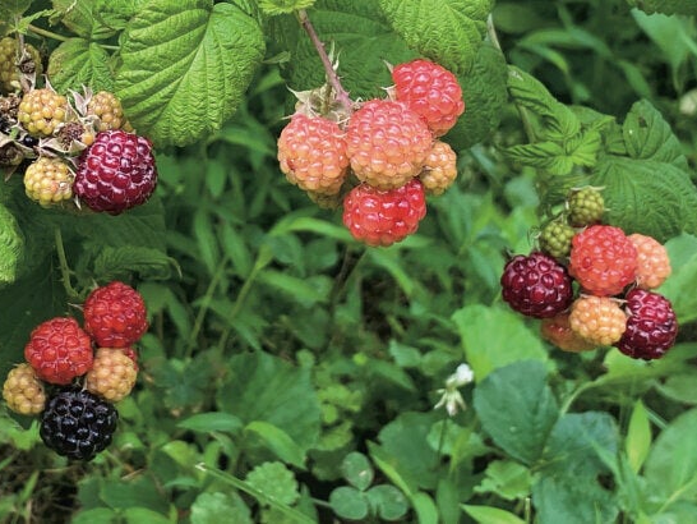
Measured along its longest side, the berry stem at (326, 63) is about 1.9 centimetres.
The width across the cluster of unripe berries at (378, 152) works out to 2.9 centimetres.
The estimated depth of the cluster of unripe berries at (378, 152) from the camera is 24.7 centimetres.
